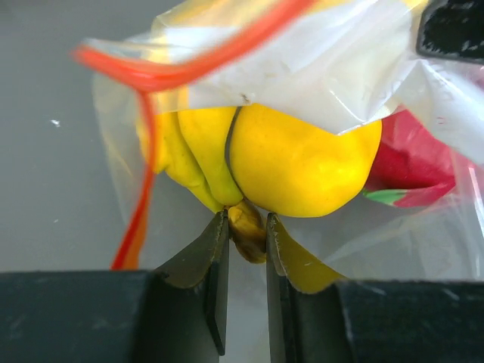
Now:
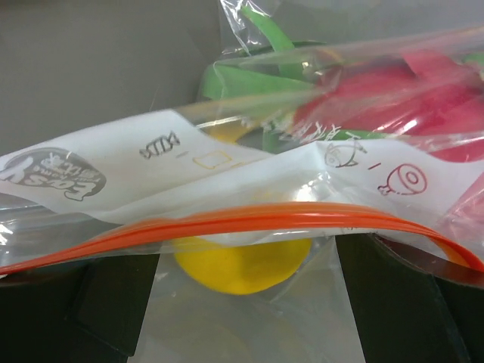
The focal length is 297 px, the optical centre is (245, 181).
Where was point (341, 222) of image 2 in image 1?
moved
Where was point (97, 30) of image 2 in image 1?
[99, 11]
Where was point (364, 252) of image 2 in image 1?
on the gripper
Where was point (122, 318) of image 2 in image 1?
on the gripper
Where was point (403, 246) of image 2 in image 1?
on the gripper
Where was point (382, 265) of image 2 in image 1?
on the gripper
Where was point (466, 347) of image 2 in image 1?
on the gripper
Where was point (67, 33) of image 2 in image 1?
[73, 13]
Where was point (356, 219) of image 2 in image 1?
moved
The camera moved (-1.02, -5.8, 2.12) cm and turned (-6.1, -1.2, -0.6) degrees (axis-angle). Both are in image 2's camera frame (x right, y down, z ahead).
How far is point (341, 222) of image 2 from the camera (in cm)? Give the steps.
Same point in image 1: it moved, so can't triangulate
Depth ≈ 8.2 cm
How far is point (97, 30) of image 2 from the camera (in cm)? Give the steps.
Same point in image 1: (99, 11)
Lens distortion: small
Without the rotation = (99, 11) rotated by (6.1, 1.2, 0.6) degrees = (99, -33)
Shift in y = -33 - 30 = -63 px
Pixels from centre = -33 - 181 = -214 px
Depth = (focal length × move down - pixels from centre × move ahead) / shift = (297 × (-5.8) - (-214) × 2.12) / (-63) = (-1722.6 - (-453.68)) / (-63) = -1268.92 / (-63) = 20.1 cm
